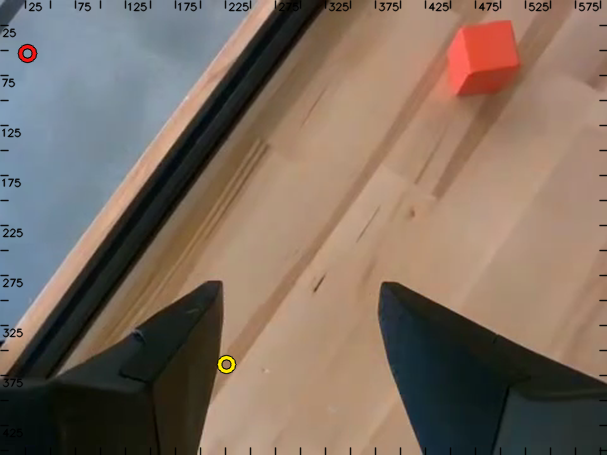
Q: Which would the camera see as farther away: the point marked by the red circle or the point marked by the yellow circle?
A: The point marked by the red circle.
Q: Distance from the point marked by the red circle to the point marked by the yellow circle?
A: 160.7cm.
